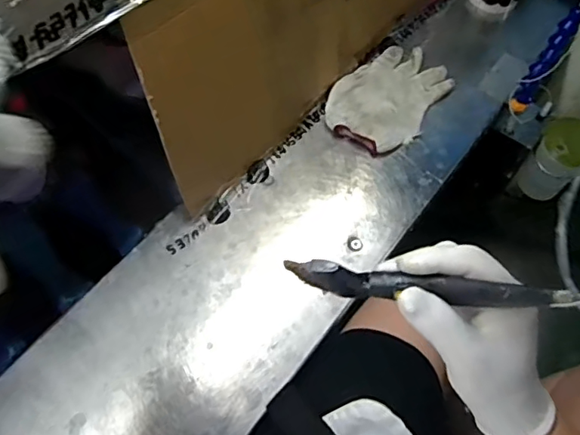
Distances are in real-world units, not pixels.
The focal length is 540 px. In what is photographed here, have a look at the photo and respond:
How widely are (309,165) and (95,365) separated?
34.0 centimetres

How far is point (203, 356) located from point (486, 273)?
36.1cm

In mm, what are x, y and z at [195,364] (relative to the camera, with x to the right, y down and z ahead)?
(-99, 153, 583)

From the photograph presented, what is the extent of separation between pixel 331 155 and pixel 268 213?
11.7 centimetres

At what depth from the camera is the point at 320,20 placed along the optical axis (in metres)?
0.615

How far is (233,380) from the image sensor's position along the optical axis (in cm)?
57.4

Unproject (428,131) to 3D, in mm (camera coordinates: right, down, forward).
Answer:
(188, -116, 723)

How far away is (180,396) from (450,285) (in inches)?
14.26

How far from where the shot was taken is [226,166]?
649 millimetres

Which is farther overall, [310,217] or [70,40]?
[310,217]

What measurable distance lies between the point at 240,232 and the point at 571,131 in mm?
472

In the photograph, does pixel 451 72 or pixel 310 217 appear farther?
pixel 451 72

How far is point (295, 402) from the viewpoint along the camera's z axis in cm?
49.1

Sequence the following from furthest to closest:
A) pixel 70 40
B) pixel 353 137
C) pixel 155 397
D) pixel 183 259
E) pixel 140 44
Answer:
pixel 353 137 → pixel 183 259 → pixel 155 397 → pixel 140 44 → pixel 70 40

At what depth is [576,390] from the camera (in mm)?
585

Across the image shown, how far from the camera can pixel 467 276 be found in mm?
313

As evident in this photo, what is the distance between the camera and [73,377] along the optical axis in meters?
0.579

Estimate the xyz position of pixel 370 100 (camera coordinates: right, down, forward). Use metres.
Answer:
(0.110, -0.160, 0.731)

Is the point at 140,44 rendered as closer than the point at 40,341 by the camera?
Yes

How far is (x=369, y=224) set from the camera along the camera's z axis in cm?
65.7

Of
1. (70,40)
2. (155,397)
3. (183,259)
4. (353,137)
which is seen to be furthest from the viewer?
(353,137)

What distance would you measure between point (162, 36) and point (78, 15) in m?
0.086

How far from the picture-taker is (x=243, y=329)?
598mm
